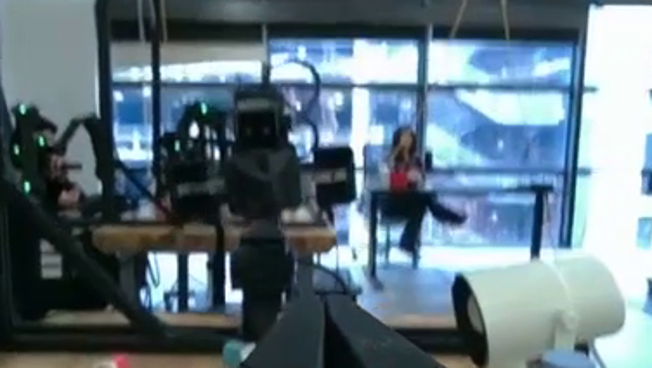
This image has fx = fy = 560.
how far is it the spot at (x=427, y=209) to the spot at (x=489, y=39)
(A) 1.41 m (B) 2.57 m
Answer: (A) 1.41 m
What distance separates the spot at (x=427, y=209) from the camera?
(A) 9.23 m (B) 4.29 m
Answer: (B) 4.29 m
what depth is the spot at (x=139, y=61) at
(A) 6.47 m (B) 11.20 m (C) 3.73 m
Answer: (C) 3.73 m
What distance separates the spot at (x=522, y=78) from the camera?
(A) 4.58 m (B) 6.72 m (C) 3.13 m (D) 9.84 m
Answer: (A) 4.58 m
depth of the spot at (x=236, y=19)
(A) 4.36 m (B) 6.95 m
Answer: (A) 4.36 m
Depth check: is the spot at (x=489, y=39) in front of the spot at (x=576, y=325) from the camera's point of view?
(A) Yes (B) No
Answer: (B) No
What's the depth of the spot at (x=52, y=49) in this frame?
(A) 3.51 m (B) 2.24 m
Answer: (A) 3.51 m
